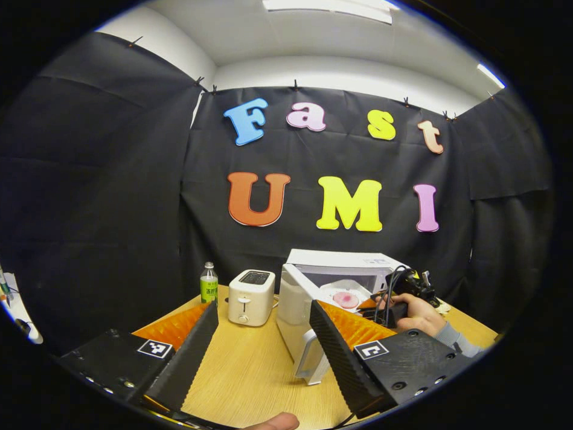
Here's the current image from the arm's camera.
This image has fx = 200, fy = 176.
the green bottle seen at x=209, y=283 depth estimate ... 20.6in
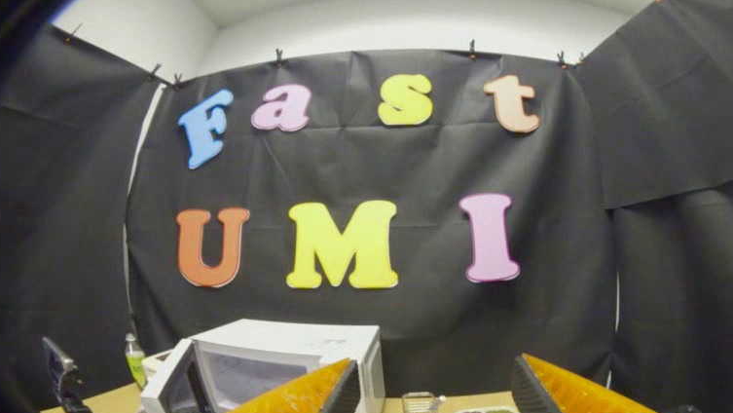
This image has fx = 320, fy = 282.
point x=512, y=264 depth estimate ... 34.0in
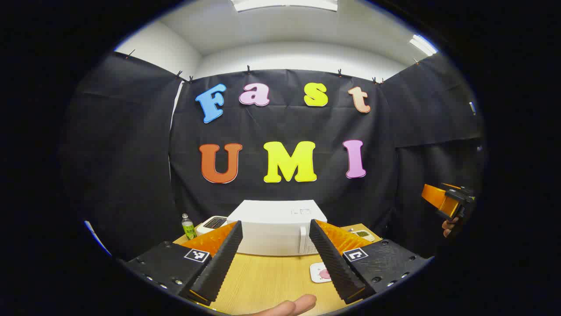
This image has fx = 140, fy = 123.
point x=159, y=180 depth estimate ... 26.3in
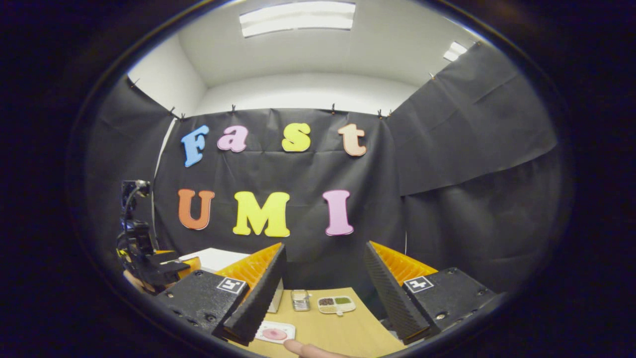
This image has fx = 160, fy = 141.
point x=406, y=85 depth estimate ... 73.8in
